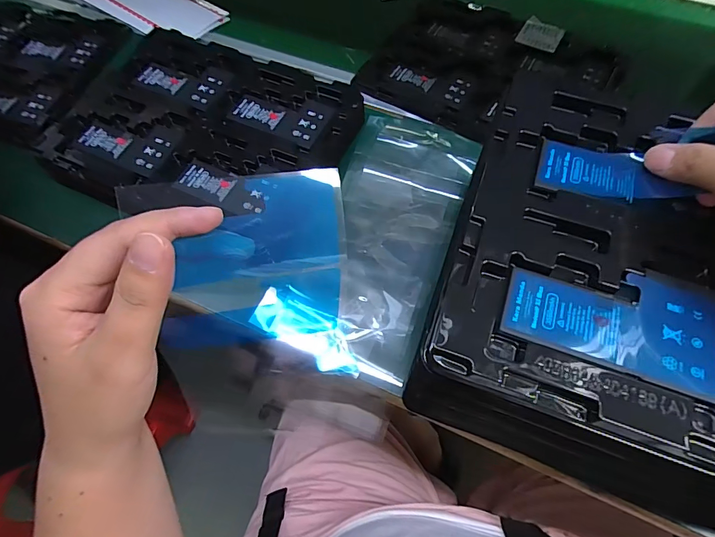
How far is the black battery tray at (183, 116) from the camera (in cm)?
43.3
